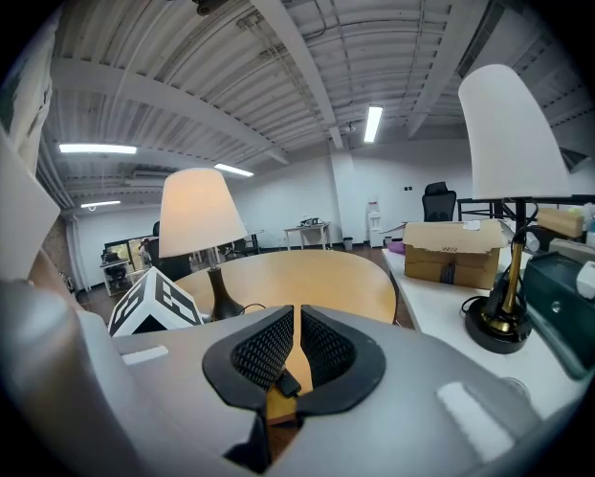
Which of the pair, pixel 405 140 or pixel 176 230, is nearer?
pixel 176 230

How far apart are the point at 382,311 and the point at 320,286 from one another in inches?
8.32

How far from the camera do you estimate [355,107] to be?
2087 mm

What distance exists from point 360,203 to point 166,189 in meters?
3.852

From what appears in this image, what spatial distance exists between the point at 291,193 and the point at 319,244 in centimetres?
173.1

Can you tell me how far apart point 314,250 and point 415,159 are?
13.121 ft

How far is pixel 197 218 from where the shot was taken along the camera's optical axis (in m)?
0.234

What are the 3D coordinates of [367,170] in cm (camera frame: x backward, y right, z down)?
(-328.4, 183.0, -176.1)

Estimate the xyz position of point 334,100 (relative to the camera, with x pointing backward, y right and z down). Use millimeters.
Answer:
(-1885, 664, -2447)

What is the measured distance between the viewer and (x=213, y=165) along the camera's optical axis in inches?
137.93

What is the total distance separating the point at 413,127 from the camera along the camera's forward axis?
7.313ft

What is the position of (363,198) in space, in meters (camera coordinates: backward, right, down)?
(-3.471, 1.737, -1.026)

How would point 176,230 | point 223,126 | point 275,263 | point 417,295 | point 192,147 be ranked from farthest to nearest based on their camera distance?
point 192,147, point 223,126, point 275,263, point 417,295, point 176,230

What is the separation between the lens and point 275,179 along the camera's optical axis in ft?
13.636

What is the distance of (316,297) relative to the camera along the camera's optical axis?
1.312 feet

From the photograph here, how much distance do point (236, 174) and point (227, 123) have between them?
257.0cm

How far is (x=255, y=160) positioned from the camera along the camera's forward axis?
3.977m

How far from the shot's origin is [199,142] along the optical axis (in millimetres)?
2408

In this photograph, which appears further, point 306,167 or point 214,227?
point 306,167

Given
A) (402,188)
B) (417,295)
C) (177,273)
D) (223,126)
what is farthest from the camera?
(402,188)

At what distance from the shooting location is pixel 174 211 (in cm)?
22.1

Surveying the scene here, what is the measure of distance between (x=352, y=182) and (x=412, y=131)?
79.17 inches

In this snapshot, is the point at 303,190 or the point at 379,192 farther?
the point at 303,190
